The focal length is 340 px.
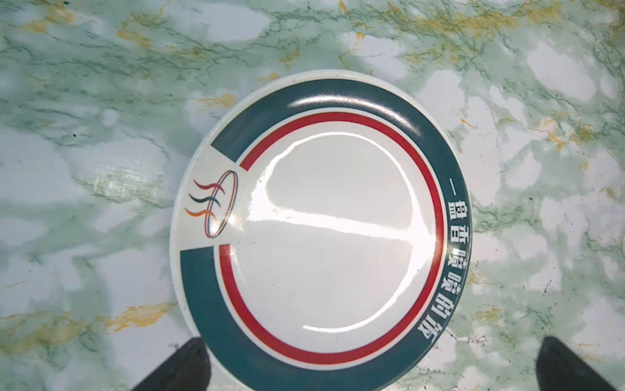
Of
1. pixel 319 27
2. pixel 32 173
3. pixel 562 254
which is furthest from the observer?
pixel 562 254

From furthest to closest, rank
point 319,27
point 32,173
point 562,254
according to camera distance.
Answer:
point 562,254, point 319,27, point 32,173

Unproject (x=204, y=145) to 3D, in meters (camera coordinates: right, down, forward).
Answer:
(-0.054, -0.025, 0.184)

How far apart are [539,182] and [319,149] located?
0.20 meters

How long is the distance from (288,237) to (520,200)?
19.1cm

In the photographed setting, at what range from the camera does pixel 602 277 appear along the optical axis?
10.91 inches

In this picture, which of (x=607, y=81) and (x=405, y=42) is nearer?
(x=405, y=42)

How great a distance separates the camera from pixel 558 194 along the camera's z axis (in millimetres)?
265

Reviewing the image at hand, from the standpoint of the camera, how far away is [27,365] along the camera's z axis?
0.639 feet

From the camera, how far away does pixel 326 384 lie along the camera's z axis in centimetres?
20.4

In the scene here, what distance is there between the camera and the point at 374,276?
8.77 inches

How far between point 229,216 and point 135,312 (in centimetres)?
6.7

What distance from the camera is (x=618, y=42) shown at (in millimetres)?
281

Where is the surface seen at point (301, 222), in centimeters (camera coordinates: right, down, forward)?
(-0.4, 1.5, 21.4)

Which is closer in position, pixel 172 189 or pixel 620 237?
pixel 172 189

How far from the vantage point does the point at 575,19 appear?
0.881 feet

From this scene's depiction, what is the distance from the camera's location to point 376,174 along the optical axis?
221 millimetres

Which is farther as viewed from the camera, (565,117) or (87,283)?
(565,117)

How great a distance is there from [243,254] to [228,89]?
93 mm

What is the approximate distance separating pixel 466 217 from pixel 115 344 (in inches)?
8.45

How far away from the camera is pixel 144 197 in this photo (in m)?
0.20

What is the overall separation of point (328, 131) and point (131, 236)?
0.12 metres

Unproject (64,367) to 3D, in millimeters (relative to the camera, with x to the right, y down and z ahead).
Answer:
(-121, 79, 198)
